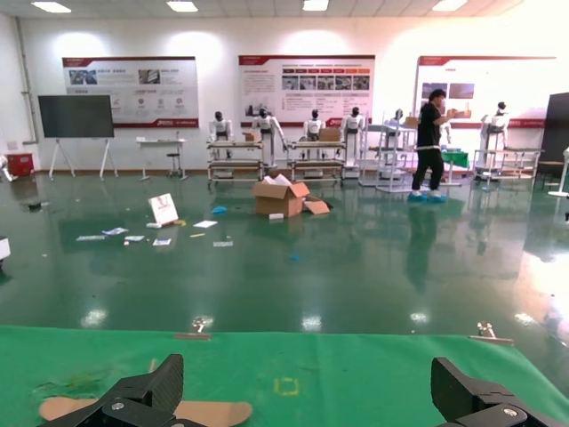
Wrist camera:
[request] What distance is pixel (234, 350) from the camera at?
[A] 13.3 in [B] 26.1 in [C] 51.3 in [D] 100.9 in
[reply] B
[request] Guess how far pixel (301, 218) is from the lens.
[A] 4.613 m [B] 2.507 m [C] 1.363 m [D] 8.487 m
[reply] A
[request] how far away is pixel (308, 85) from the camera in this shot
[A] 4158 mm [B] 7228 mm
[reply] B
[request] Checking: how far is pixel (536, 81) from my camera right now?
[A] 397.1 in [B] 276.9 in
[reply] B
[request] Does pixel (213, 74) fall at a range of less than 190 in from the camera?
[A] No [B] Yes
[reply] A
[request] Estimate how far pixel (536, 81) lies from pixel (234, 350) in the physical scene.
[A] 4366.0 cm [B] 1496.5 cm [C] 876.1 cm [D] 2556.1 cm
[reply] C
